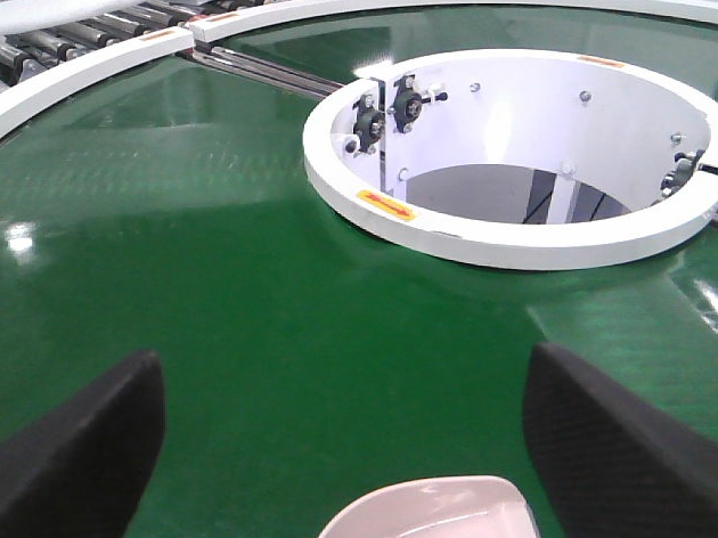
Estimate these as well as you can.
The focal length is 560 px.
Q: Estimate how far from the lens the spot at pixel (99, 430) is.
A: ~9.1 centimetres
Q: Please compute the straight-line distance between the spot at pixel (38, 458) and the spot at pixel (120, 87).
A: ~112.6 centimetres
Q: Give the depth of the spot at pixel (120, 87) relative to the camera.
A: ~105.5 centimetres
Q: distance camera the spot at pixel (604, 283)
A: ~58.5 centimetres
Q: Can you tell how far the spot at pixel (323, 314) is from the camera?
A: ~56.1 centimetres
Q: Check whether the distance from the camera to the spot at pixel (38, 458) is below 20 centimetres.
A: Yes
